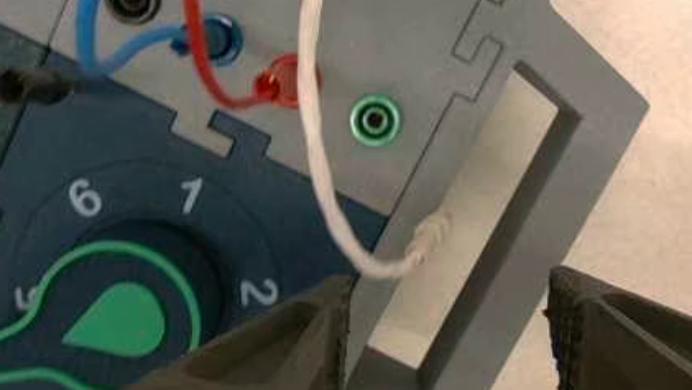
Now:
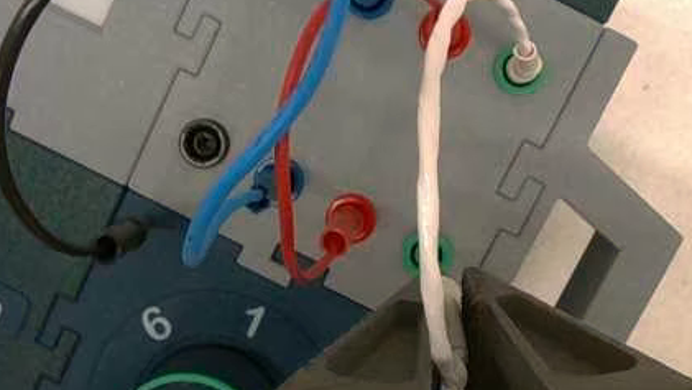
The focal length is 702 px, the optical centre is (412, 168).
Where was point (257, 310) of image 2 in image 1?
[194, 182]
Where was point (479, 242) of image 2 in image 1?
[431, 109]
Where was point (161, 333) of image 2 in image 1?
[91, 208]
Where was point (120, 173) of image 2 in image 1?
[41, 32]
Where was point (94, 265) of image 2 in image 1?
[14, 132]
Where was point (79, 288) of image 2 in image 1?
[0, 159]
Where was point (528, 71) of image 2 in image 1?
out of view
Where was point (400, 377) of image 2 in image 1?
on the gripper
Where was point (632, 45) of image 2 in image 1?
out of view
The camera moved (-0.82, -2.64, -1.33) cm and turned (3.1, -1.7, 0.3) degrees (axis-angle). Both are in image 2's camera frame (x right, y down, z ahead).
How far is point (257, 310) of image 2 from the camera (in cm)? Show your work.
Same point in image 1: (194, 182)
Lens distortion: small
With the camera's turn undone = (194, 182) rotated by (-3.1, 1.7, -0.3) degrees = (216, 221)
Disparity in y = 221 − 310 = -89 px
Pixels from centre = 221 − 168 = 53 px
Depth = (focal length × move down − pixels from centre × move ahead) / disparity = (702 × (-2.64) − 53 × (-1.33)) / (-89) = (-1853.28 − (-70.49)) / (-89) = -1782.79 / (-89) = 20.0 cm
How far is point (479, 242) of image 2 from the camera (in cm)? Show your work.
Same point in image 1: (431, 109)
Lens distortion: small
With the camera's turn undone = (431, 109) rotated by (-3.1, 1.7, -0.3) degrees = (452, 147)
Disparity in y = 147 − 242 = -95 px
Pixels from centre = 147 − 168 = -21 px
Depth = (focal length × move down − pixels from centre × move ahead) / disparity = (702 × (-2.64) − (-21) × (-1.33)) / (-95) = (-1853.28 − 27.93) / (-95) = -1881.21 / (-95) = 19.8 cm
